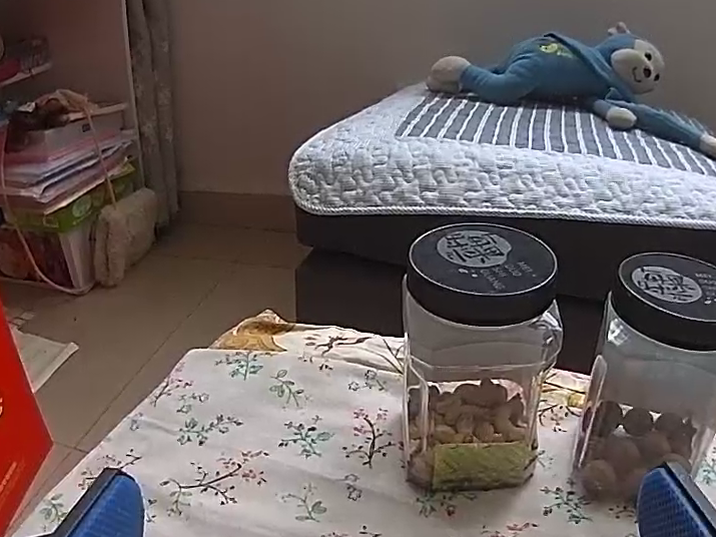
Give me the width of the nut jar at (479, 285), please. Tell me briefly.
About 9.3 centimetres across.

Need the nut jar at (479, 285)'s length. Tell me briefly.
close to 18.2 centimetres

Estimate the real-world distance between the nut jar at (479, 285) and the blue plush toy at (551, 67). Tell me briefly.
roughly 64.1 centimetres

For this photo, is the blue plush toy or the nut jar at (479, 285) closer to the camera? Tell me briefly.
I'd say the nut jar.

